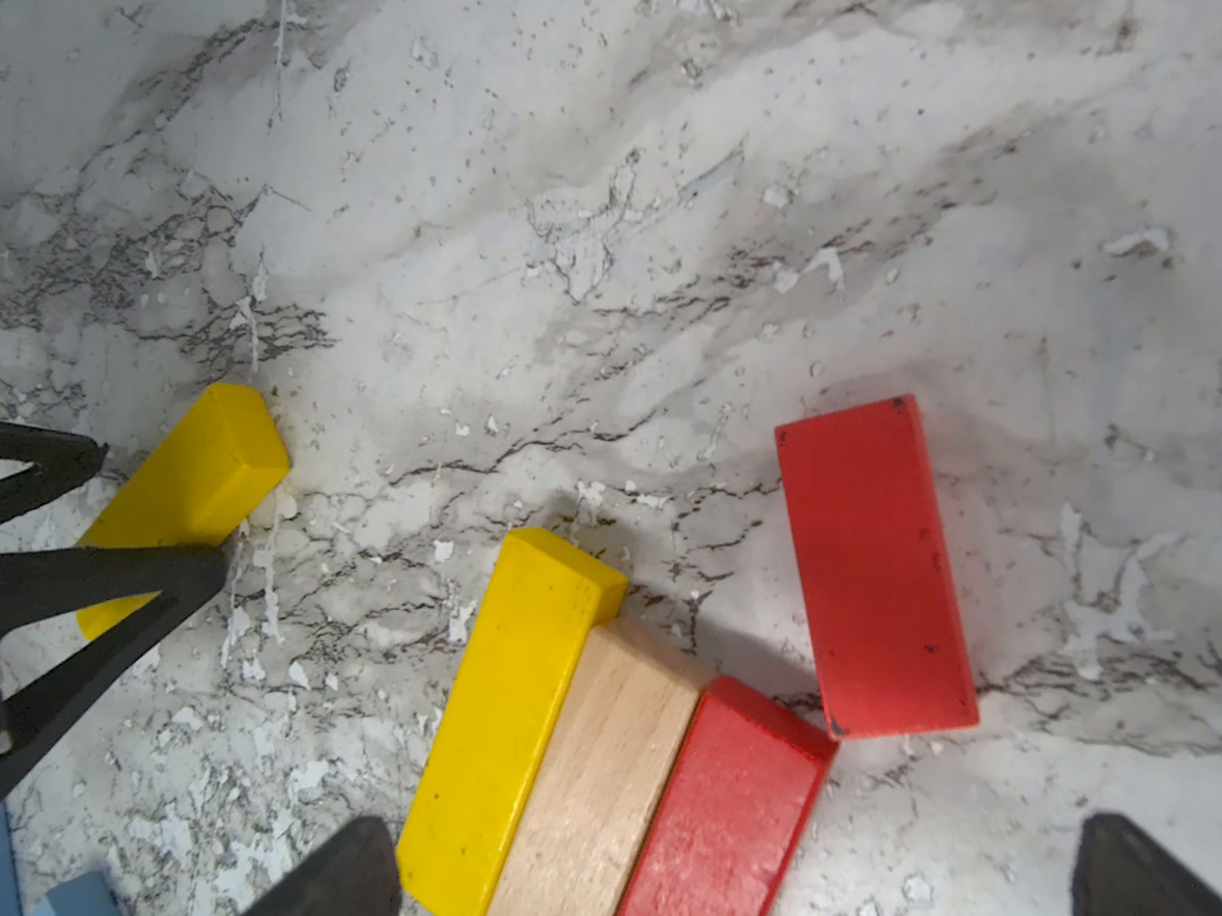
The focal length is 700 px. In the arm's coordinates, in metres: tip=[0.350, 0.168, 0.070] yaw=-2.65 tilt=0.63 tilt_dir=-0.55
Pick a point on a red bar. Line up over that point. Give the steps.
Red bar: pixel (894, 670)
Spot straight below the gripper: (807, 746)
Error right in the image ≈ 0.018 m
Error up in the image ≈ 0.017 m
Image right, in the arm's axes = (cos(yaw), sin(yaw)) = (cos(-2.65), sin(-2.65)) = (-0.882, -0.472)
Image up, in the arm's axes = (-sin(yaw), cos(yaw)) = (0.472, -0.882)
Move = error right × image right + error up × image up = 0.018 × (-0.882, -0.472) + 0.017 × (0.472, -0.882) = (-0.008, -0.023) m
Goal = tip + move = (0.350, 0.168) + (-0.008, -0.023) = (0.342, 0.145) m
Distance to move = √((-0.008)² + (-0.023)²) = 0.024 m
Lined up before moving (within 0.02 m)? 0.024 ≥ 0.02, so no
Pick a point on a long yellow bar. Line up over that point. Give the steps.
Long yellow bar: pixel (556, 592)
Spot straight below the gripper: (807, 746)
Error right in the image ≈ -0.060 m
Error up in the image ≈ 0.026 m
Image right, in the arm's axes = (cos(yaw), sin(yaw)) = (cos(-2.65), sin(-2.65)) = (-0.882, -0.472)
Image up, in the arm's axes = (-sin(yaw), cos(yaw)) = (0.472, -0.882)
Move = error right × image right + error up × image up = -0.060 × (-0.882, -0.472) + 0.026 × (0.472, -0.882) = (0.065, 0.005) m
Goal = tip + move = (0.350, 0.168) + (0.065, 0.005) = (0.415, 0.173) m
Distance to move = √(0.065² + 0.005²) = 0.065 m
Lined up before moving (within 0.02 m)? 0.065 ≥ 0.02, so no
